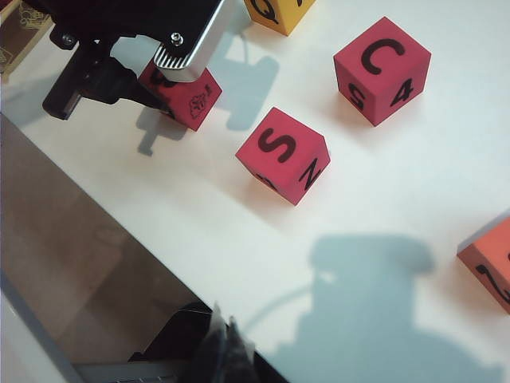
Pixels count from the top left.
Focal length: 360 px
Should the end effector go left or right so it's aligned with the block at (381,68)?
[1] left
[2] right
2
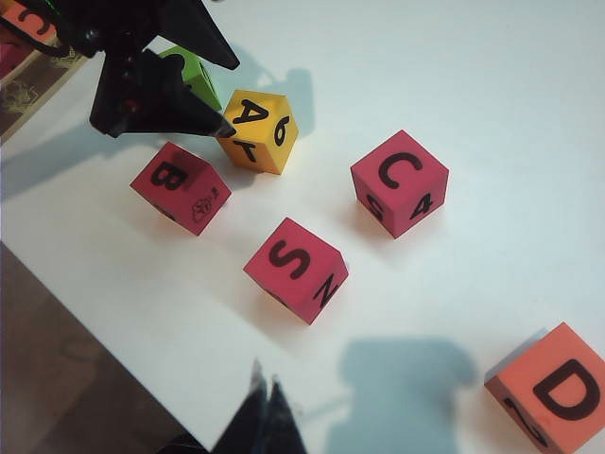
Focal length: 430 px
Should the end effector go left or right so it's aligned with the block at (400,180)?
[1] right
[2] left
1
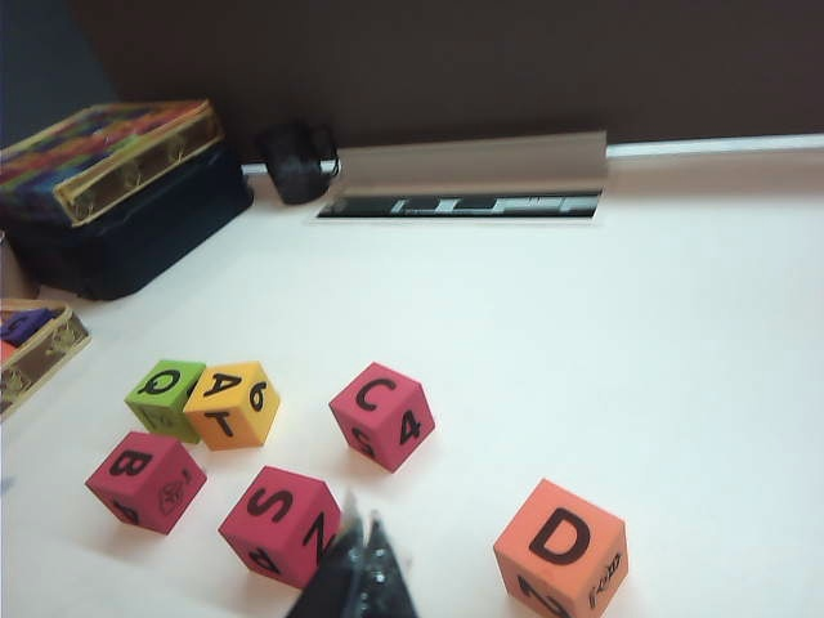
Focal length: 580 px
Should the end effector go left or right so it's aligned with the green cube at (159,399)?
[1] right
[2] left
2
